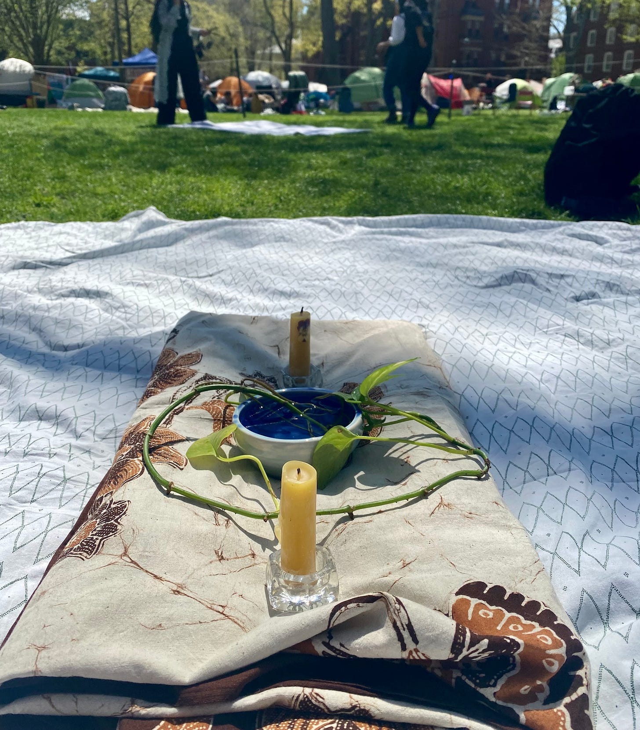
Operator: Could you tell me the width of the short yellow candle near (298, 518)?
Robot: 0.027 meters
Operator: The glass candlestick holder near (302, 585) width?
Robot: 0.054 meters
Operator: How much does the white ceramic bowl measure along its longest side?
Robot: 0.124 meters
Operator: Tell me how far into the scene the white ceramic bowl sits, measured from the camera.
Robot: 0.985 meters
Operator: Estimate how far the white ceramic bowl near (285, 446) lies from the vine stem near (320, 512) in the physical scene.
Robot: 0.087 meters
